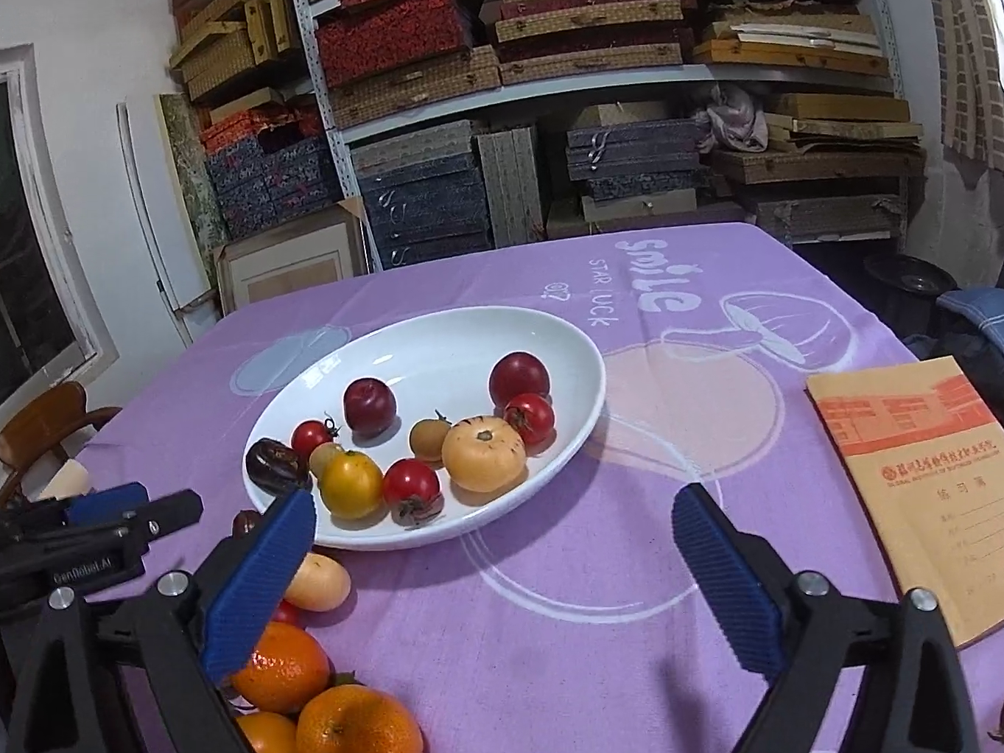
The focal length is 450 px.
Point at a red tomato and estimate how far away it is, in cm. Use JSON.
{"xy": [529, 413], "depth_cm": 25.7}
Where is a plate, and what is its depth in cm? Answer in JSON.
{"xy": [435, 360], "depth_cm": 39.4}
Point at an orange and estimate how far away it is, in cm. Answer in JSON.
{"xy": [358, 739], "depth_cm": 11.1}
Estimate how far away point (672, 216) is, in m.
1.219
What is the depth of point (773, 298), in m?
0.387
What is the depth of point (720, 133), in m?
1.149
